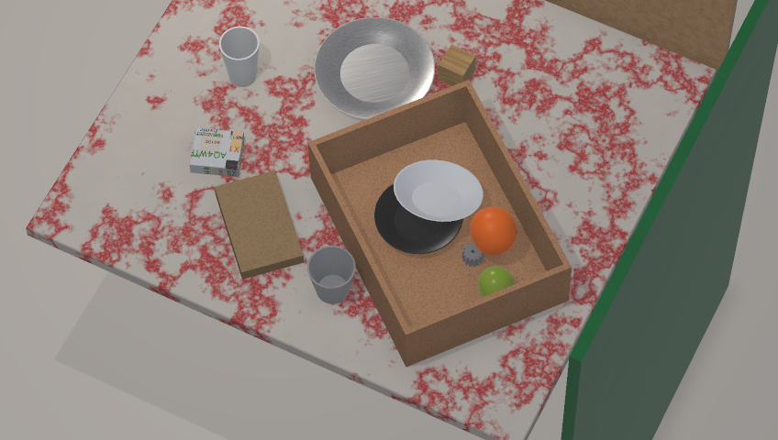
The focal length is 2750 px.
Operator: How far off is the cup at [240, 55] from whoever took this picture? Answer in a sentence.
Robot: It's 4.83 m away.
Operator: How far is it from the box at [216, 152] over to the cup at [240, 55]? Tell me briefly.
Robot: 0.20 m
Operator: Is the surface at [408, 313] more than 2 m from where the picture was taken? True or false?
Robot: true
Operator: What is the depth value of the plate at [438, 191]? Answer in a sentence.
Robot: It's 4.68 m away.
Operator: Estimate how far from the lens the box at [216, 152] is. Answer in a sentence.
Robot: The camera is 4.74 m from the box at [216, 152].
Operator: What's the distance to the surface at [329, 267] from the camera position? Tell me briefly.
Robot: About 4.63 m.
